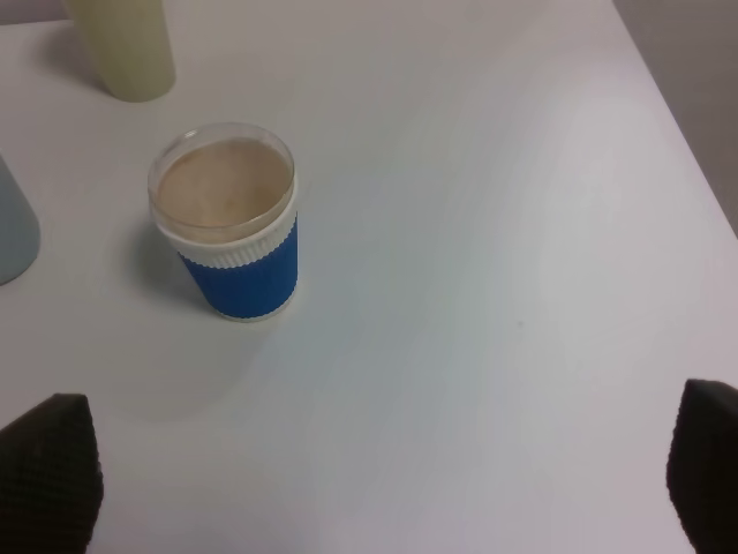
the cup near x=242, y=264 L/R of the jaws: Left
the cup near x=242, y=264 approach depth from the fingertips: 223 mm
